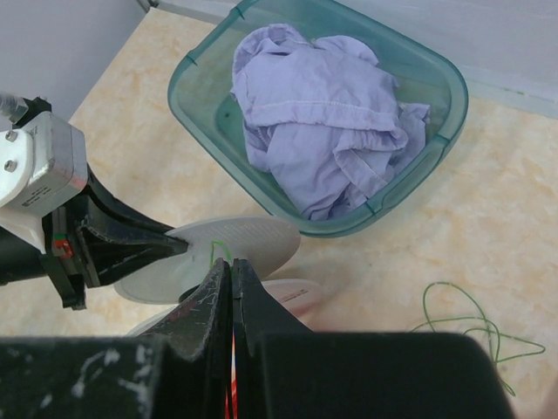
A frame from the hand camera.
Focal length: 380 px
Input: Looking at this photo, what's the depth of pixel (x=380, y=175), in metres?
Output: I'd estimate 0.436 m.
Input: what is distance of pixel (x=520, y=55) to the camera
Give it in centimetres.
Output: Around 44.7 cm.
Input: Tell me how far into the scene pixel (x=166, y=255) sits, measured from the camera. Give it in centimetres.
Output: 31.2 cm.
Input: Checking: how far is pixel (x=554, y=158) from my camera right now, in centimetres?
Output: It's 43.2 cm away.
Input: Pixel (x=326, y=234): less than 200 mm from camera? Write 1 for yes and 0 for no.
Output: 0
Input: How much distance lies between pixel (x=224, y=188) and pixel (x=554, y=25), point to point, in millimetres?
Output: It comes to 410 mm.
